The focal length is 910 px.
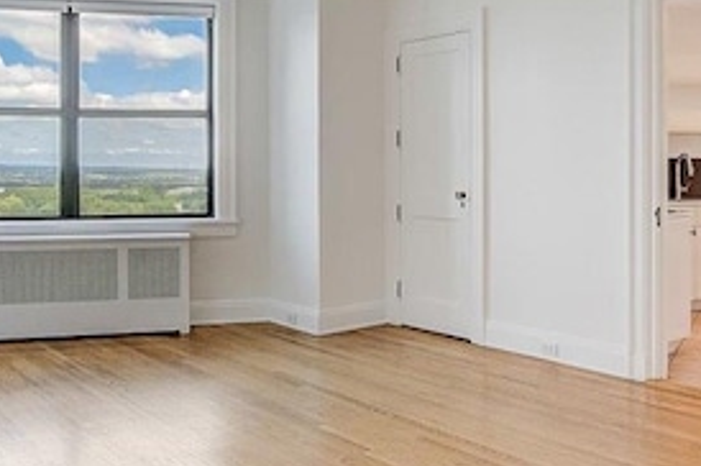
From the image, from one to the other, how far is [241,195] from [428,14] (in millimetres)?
1966

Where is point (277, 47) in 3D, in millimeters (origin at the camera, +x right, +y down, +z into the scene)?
(-554, -1412, 6802)

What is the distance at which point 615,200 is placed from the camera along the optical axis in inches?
198

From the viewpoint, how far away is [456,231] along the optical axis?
622 cm

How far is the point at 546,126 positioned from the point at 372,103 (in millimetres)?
1546

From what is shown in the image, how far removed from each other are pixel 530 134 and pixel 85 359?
3.08 meters

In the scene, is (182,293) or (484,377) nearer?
(484,377)

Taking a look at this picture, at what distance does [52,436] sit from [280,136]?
330cm

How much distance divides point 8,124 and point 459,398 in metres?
3.87

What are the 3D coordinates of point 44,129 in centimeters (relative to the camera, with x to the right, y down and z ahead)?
(-223, -76, 657)

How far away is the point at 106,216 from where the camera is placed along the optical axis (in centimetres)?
675

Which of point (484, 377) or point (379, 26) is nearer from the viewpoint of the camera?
point (484, 377)

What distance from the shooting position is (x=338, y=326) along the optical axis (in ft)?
21.3

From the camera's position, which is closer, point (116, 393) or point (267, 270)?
point (116, 393)

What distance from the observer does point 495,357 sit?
18.6 ft

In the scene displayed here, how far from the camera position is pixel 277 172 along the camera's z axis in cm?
688

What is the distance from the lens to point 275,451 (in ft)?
12.4

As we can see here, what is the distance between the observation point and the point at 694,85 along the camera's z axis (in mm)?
8141

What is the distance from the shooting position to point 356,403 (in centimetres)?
456

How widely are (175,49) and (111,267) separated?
174cm

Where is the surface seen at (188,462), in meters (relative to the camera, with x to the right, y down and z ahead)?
(-0.64, 0.90, 3.66)
